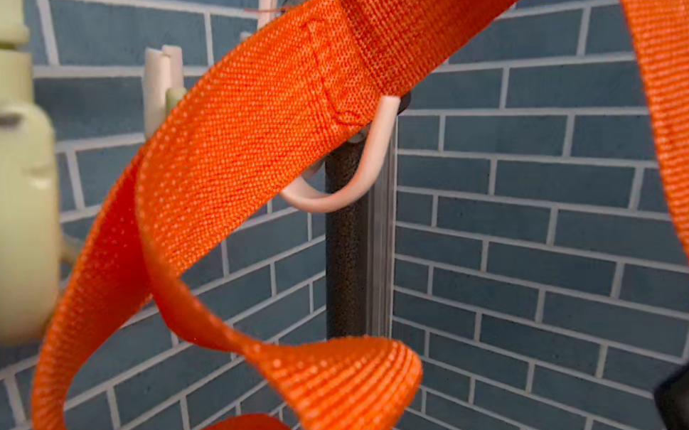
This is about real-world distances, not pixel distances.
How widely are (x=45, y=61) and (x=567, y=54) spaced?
42.4cm

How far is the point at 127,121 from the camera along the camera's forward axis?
0.332m

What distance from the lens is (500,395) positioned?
0.567 meters

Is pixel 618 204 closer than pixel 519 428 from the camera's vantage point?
Yes

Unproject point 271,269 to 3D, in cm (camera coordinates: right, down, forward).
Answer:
(-7.7, 5.4, 47.8)

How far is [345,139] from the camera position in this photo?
0.142 meters

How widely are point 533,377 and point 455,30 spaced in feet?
1.619

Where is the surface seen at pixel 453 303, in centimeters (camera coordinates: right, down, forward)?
(12.7, 10.4, 57.9)

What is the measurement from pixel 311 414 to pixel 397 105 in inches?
3.76

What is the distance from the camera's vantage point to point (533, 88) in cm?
48.9

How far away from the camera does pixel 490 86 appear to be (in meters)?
0.512

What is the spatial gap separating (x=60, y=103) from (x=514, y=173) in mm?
414

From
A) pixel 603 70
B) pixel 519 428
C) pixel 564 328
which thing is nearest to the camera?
pixel 603 70

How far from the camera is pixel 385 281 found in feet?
2.020

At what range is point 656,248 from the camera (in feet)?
1.498

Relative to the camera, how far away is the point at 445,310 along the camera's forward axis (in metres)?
0.586

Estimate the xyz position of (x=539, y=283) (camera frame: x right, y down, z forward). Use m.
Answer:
(0.202, 0.071, 0.520)

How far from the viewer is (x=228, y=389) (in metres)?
0.457

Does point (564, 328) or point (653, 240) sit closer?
point (653, 240)

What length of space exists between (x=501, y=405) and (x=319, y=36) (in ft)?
1.781

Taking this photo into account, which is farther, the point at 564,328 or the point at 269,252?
the point at 564,328

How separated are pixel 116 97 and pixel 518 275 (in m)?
0.423

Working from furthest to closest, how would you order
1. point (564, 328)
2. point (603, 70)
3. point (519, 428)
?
1. point (519, 428)
2. point (564, 328)
3. point (603, 70)
